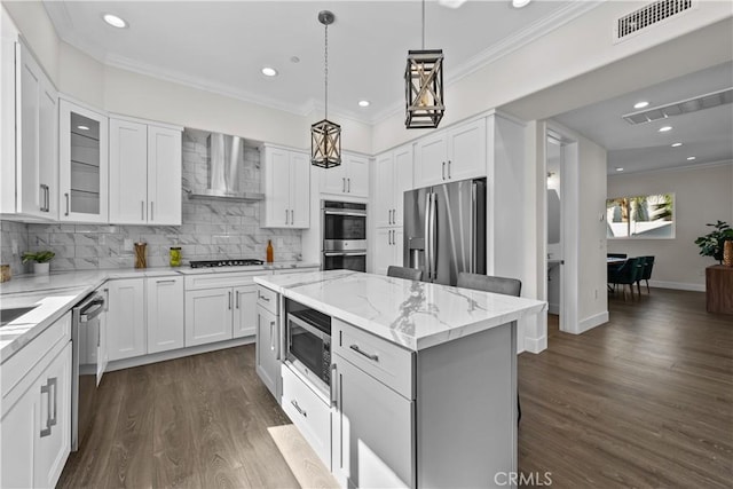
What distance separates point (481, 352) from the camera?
1306 millimetres

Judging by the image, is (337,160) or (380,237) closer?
(337,160)

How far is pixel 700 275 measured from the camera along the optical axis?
7.20m

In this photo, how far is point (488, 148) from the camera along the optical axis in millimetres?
3049

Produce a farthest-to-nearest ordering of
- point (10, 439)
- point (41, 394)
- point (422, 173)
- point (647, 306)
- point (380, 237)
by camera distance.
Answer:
point (647, 306)
point (380, 237)
point (422, 173)
point (41, 394)
point (10, 439)

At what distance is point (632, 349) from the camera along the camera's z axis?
136 inches

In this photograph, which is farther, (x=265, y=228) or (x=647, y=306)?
(x=647, y=306)

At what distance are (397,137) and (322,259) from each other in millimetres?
1881

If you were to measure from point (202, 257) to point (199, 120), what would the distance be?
1580 mm

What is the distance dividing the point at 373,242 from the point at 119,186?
302cm

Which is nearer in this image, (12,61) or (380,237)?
(12,61)

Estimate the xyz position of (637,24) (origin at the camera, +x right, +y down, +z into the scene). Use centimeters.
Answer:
(174, -141, 204)

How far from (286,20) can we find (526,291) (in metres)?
3.40

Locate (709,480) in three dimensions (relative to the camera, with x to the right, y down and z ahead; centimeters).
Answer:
(172, 118, 159)

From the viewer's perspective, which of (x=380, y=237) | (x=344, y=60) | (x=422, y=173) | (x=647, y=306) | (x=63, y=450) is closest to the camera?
(x=63, y=450)

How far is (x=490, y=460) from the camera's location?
135 centimetres

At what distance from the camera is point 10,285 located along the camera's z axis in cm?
212

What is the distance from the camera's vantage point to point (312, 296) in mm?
1727

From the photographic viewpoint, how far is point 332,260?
4320 mm

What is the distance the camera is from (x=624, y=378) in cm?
275

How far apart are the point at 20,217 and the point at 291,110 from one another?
291cm

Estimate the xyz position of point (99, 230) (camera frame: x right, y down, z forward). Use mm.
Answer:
(-2767, -142, 3277)

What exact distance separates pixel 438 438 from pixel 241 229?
366 cm
